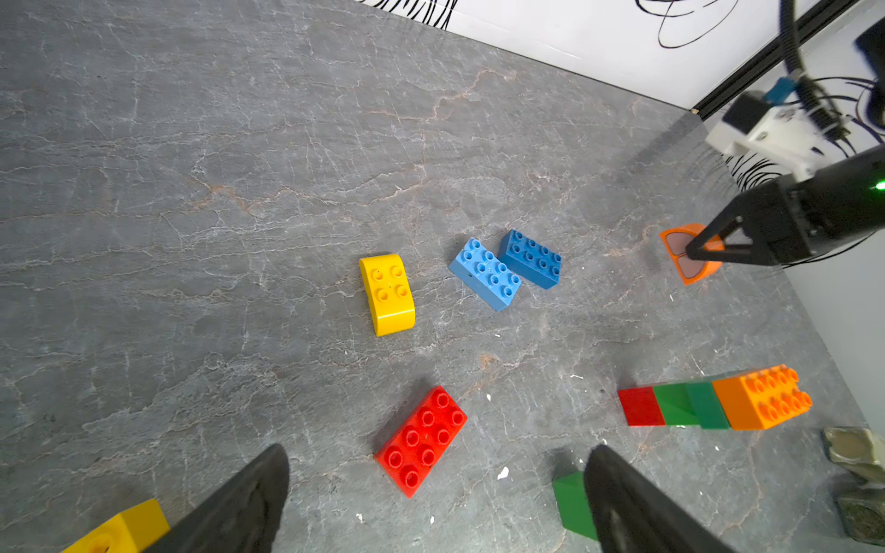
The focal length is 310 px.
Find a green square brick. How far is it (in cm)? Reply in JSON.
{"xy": [671, 394], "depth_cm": 26.5}
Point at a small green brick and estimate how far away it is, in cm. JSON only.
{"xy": [702, 394], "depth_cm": 23.4}
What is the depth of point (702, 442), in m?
0.331
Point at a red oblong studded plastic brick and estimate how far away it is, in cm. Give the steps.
Position in the image: (410, 454)
Edges: (403, 423), (441, 455)
Size in pixels = √((441 - 403)² + (455 - 423)²) = 50 px
Real size ≈ 3.4 cm
Distance = focal length × real size / size in pixels = 310 × 3.4 / 50 = 21.1 cm
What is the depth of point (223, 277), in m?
0.224
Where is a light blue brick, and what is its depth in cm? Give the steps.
Position in the image: (477, 267)
Edges: (460, 252), (512, 298)
Size in pixels = √((512 - 460)² + (298 - 252)²) = 69 px
Real size ≈ 6.3 cm
Distance = focal length × real size / size in pixels = 310 × 6.3 / 69 = 28.3 cm
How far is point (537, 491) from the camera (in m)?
0.249
